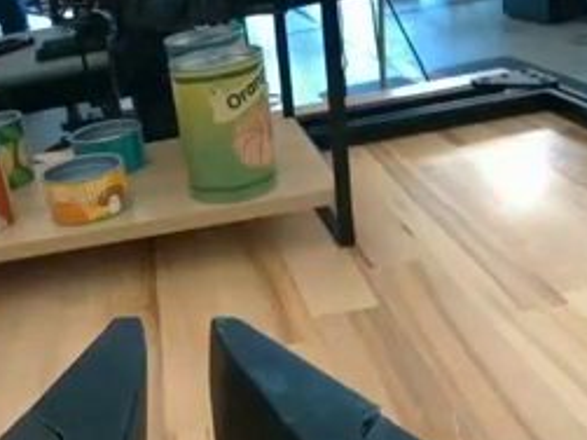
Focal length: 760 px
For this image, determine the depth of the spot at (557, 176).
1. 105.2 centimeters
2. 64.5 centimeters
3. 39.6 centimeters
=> 2
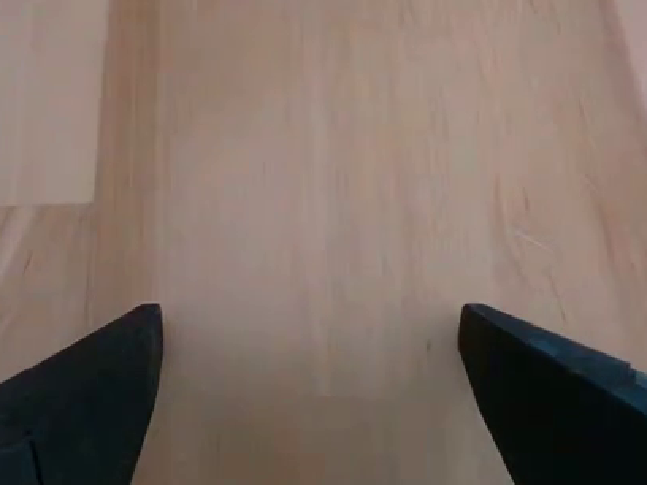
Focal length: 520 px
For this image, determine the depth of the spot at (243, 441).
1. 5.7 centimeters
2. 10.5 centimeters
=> 2
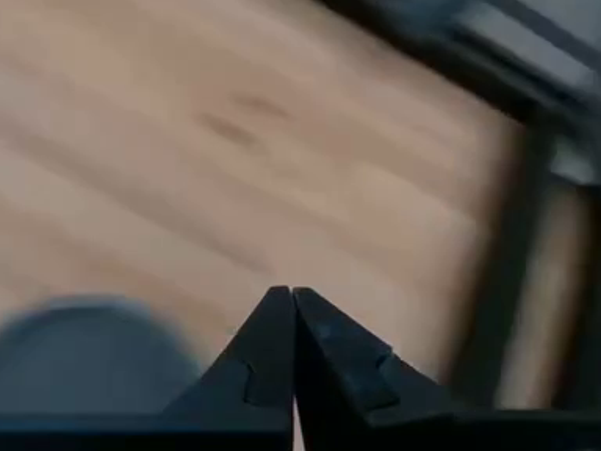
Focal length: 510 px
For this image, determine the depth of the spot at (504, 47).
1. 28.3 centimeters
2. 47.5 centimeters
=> 1
